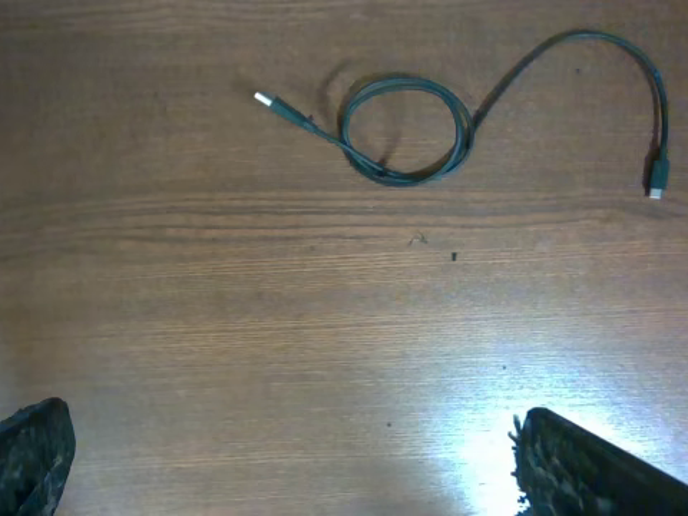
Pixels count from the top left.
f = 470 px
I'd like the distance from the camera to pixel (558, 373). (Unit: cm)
About 38 cm
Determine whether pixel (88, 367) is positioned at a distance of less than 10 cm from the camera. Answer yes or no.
No
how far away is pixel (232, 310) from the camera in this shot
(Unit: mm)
About 350 mm
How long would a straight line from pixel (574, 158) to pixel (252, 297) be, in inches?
About 11 in
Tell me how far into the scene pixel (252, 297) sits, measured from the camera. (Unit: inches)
About 14 in
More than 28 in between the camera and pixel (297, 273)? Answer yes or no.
No
